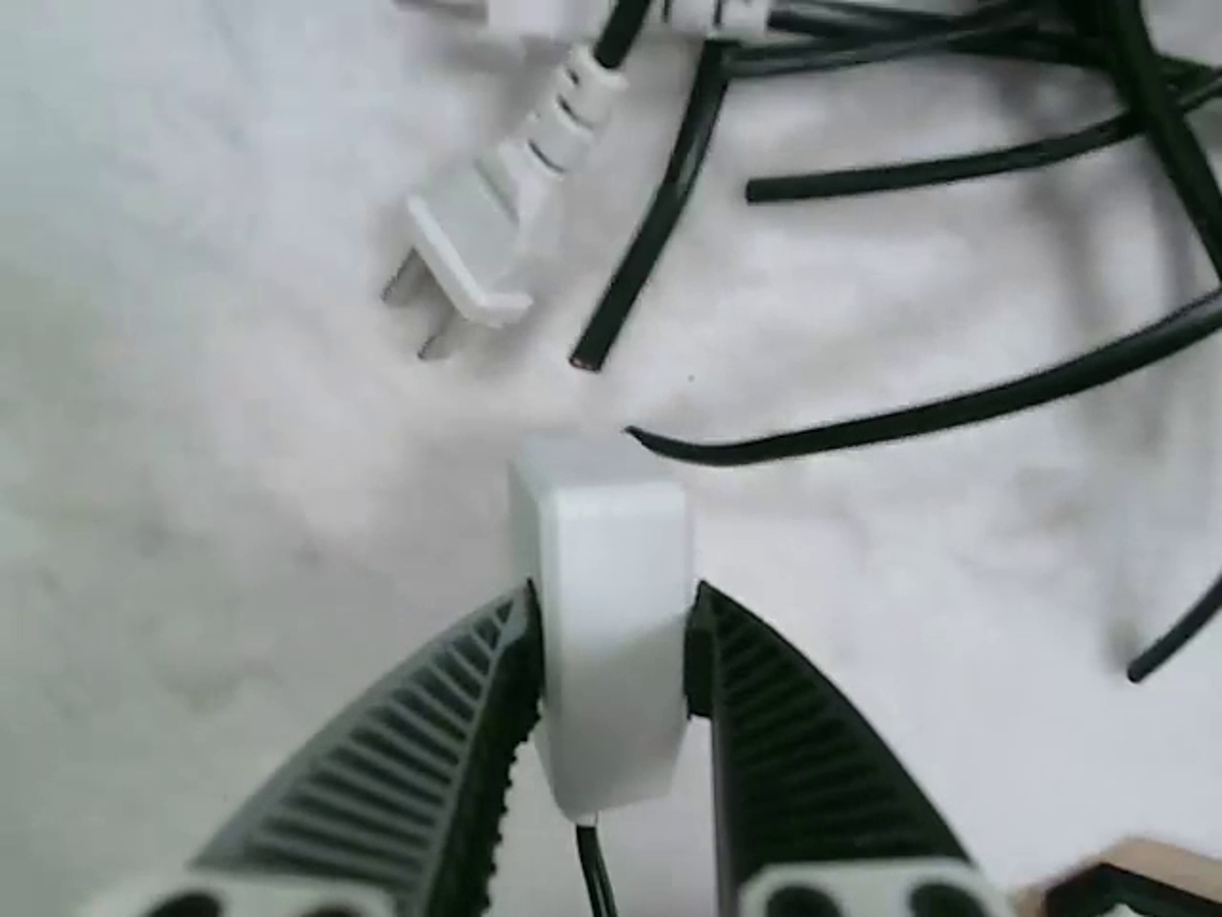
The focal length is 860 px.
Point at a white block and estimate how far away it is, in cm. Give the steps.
Position in the image: (608, 537)
Opposite edges: (542, 630), (687, 618)
Apparent size = sqrt((687 - 542)^2 + (630 - 618)^2) = 145 px
True size: about 1.9 cm
Depth = focal length * true size / apparent size = 860 * 1.9 / 145 = 11.3 cm
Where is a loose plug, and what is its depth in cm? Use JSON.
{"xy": [480, 241], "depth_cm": 13.5}
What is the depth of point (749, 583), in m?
0.159
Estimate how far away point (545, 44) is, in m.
0.134
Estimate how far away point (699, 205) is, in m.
0.139
